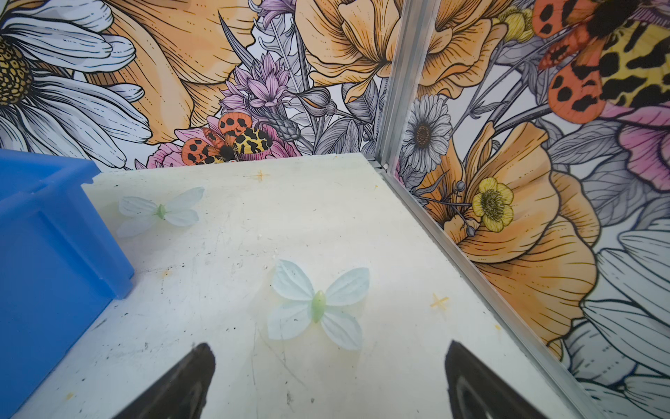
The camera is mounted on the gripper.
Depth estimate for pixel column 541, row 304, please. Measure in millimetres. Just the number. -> 268
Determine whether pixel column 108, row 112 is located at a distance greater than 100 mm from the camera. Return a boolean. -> True
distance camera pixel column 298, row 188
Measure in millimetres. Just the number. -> 370
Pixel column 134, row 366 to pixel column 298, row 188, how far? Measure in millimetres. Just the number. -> 263
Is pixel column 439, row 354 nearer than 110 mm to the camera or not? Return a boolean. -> False
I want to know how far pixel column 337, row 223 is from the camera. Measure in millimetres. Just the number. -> 319
